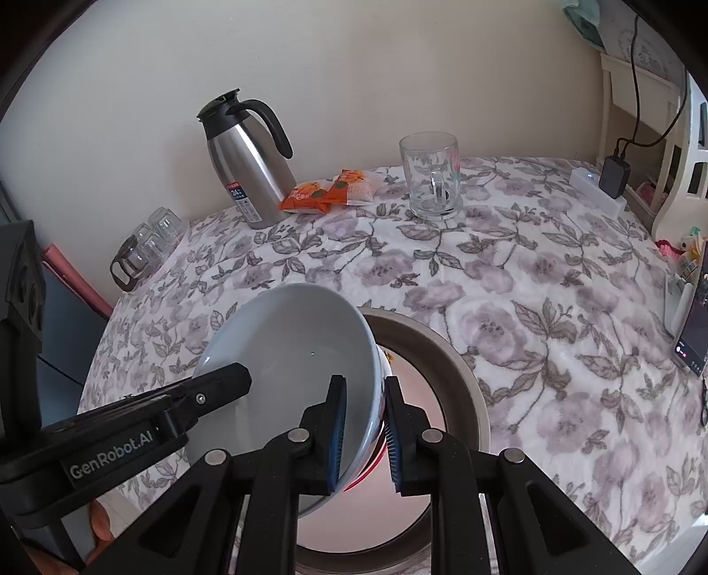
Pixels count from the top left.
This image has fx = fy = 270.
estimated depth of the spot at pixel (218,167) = 39.4 centimetres
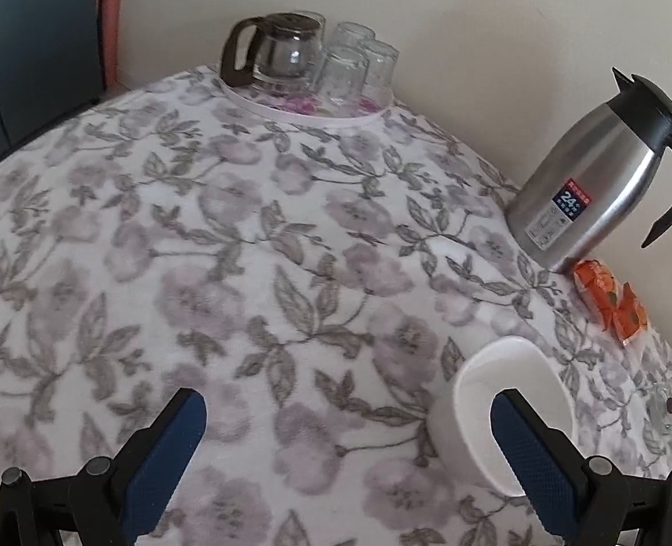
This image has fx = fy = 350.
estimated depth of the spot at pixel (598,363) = 32.1 centimetres
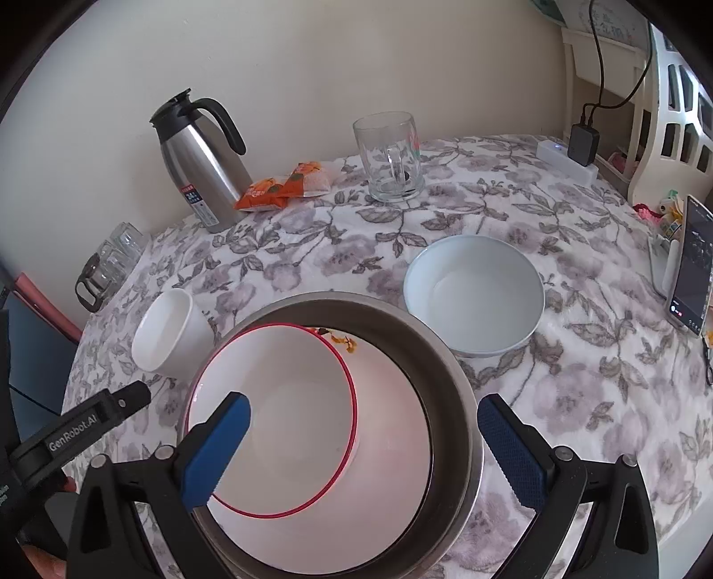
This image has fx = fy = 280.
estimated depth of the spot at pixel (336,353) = 14.1 centimetres
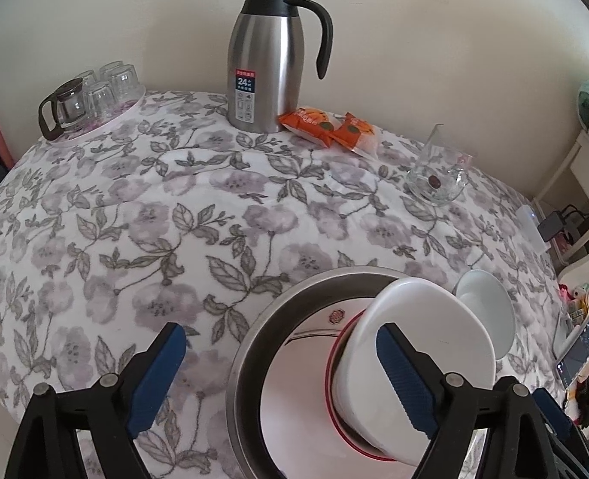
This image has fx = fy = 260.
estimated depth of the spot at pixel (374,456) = 11.2 centimetres
